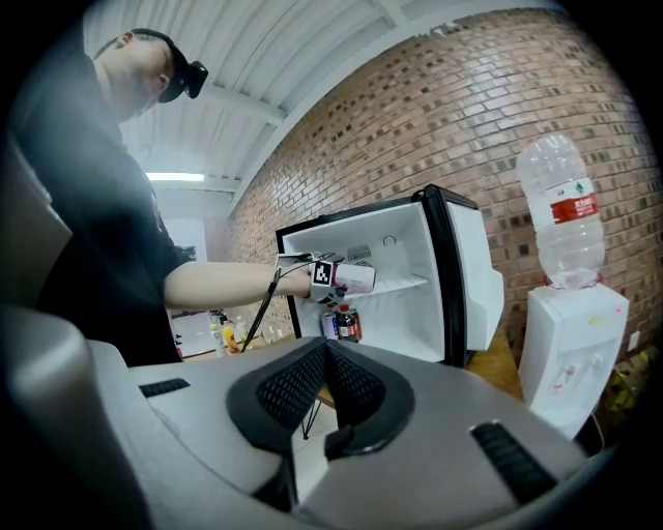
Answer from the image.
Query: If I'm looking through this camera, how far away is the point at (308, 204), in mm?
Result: Roughly 1216 millimetres.
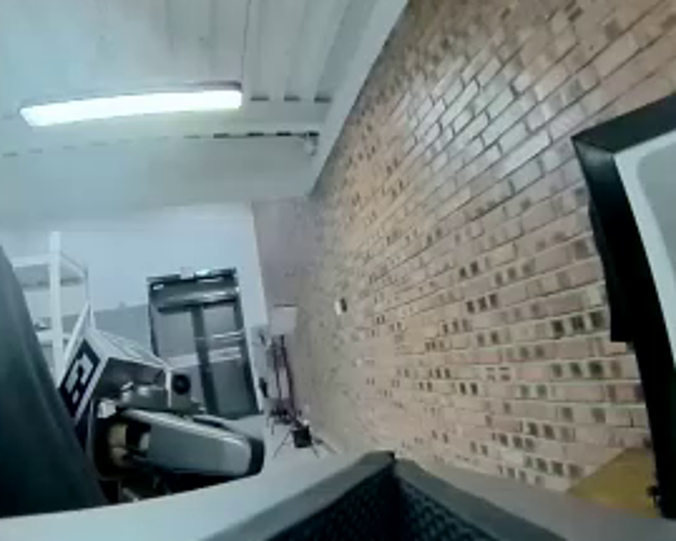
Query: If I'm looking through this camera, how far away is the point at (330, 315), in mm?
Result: Roughly 3118 millimetres.
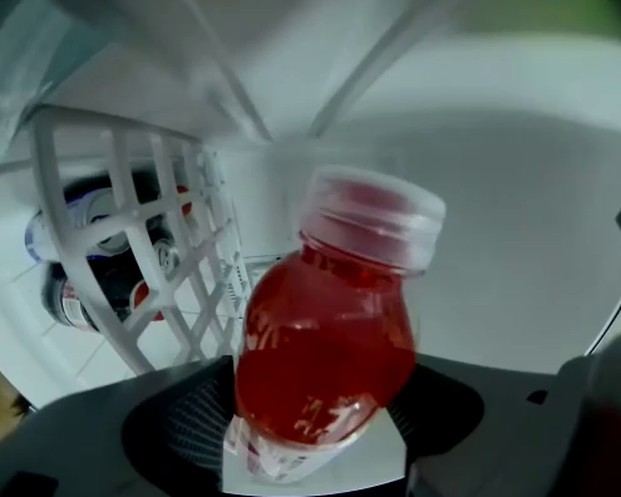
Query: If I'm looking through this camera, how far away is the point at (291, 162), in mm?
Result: Roughly 197 millimetres.
